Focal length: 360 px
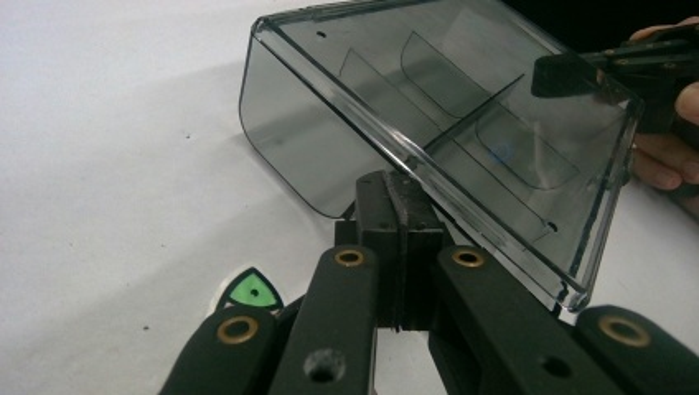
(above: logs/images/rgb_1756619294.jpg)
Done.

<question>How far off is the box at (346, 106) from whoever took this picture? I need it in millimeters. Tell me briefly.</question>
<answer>Depth: 98 mm.</answer>
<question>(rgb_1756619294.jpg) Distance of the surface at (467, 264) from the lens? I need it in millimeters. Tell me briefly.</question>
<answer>Around 67 mm.</answer>
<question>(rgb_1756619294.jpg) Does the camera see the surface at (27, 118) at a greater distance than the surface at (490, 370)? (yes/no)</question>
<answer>yes</answer>
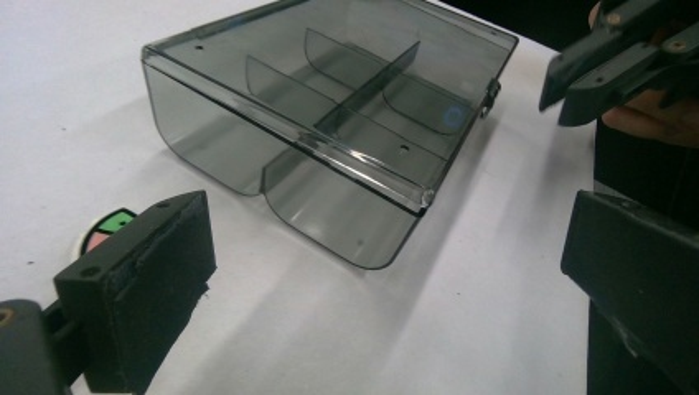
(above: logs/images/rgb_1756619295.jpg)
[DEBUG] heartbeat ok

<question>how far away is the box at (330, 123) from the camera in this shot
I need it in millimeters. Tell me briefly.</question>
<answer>Depth: 177 mm.</answer>
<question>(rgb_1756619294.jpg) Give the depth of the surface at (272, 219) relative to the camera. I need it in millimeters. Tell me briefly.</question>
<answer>The camera is 131 mm from the surface at (272, 219).</answer>
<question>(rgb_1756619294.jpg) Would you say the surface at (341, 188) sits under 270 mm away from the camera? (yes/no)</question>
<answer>yes</answer>
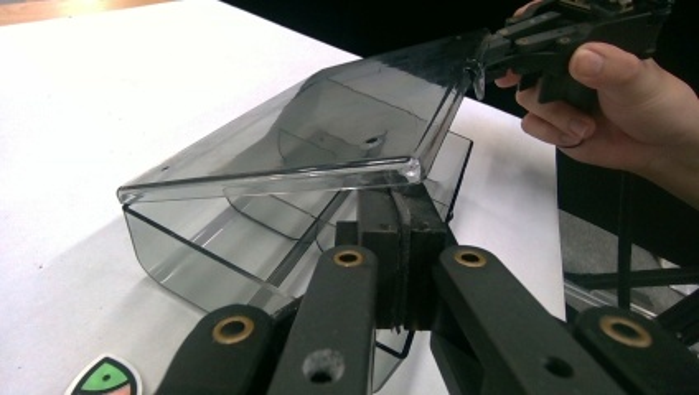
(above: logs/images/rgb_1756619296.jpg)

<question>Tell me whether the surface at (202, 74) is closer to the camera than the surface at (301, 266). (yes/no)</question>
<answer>no</answer>
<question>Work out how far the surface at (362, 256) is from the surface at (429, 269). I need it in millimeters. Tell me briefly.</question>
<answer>Around 17 mm, point to point.</answer>
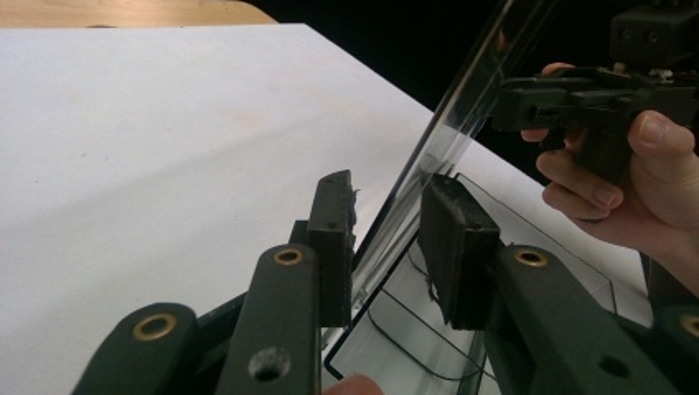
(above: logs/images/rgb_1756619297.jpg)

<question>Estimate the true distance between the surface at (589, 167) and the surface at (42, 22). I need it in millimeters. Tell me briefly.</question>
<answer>Approximately 436 mm.</answer>
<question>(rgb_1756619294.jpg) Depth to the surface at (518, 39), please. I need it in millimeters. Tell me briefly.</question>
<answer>Around 227 mm.</answer>
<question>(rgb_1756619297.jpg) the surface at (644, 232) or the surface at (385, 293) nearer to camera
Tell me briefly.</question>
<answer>I'd say the surface at (385, 293).</answer>
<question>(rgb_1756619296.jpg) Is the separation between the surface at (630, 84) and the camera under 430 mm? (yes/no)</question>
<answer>yes</answer>
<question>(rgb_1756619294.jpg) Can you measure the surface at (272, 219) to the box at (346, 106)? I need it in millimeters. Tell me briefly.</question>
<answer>Roughly 54 mm.</answer>
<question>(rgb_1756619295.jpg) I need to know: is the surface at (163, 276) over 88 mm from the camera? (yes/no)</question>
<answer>no</answer>
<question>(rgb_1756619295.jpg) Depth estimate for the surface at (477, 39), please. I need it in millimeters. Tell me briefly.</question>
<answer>About 238 mm from the camera.</answer>
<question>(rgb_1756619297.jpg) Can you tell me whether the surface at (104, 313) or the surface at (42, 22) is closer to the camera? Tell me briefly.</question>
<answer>It looks like the surface at (104, 313) is nearer.</answer>
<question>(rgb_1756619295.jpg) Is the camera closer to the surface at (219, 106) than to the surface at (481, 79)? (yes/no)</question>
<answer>yes</answer>
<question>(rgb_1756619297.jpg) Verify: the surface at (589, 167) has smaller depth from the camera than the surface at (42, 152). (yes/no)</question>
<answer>no</answer>
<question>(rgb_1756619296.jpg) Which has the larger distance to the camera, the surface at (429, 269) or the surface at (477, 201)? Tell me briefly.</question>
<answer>That would be the surface at (477, 201).</answer>
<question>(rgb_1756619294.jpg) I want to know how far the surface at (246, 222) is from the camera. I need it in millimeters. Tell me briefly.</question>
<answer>Close to 126 mm.</answer>
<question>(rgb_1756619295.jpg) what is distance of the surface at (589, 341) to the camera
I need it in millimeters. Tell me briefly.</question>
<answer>Roughly 154 mm.</answer>
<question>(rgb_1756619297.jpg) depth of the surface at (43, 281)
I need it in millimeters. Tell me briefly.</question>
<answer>139 mm from the camera.</answer>
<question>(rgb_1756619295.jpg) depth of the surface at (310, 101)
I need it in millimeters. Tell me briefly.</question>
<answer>Looks like 188 mm.</answer>
